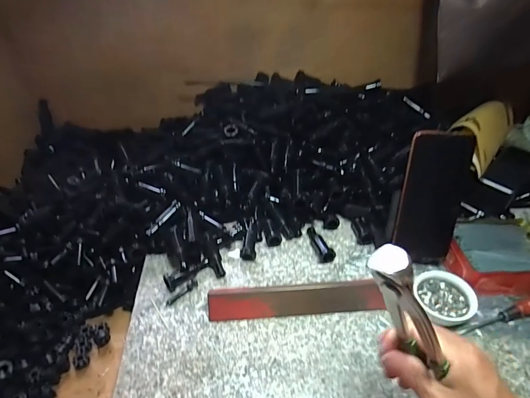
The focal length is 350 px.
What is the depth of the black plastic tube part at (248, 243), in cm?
51.2
